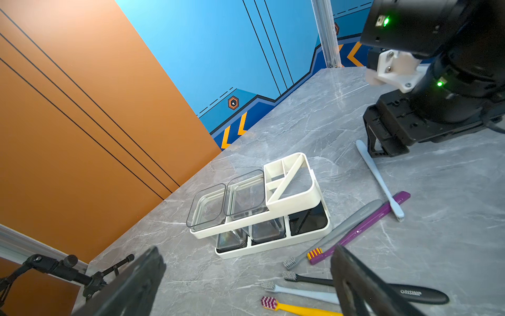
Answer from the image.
lateral correction for the purple toothbrush at pixel (363, 227): right
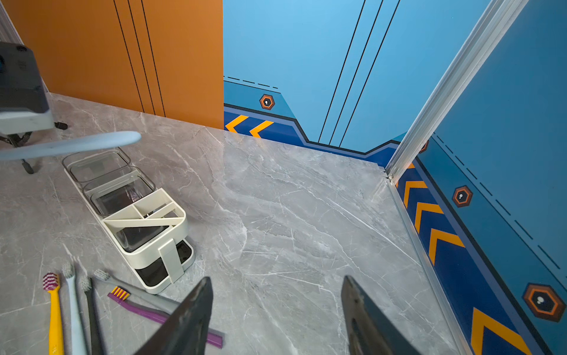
lateral correction for the grey toothbrush at pixel (139, 293): left
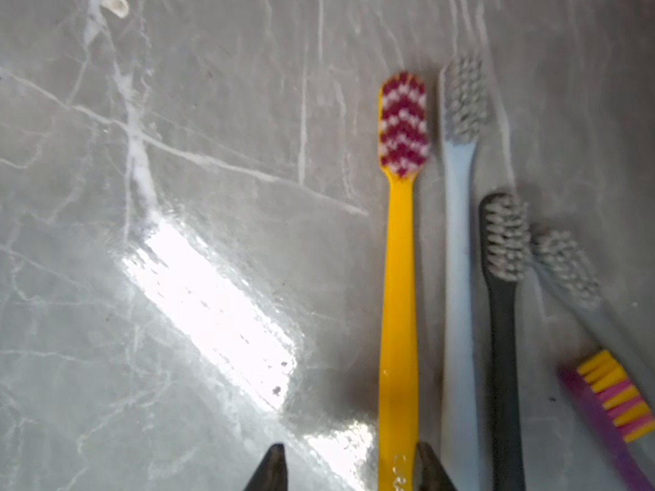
lateral correction for the pale blue brush at pixel (461, 325): right
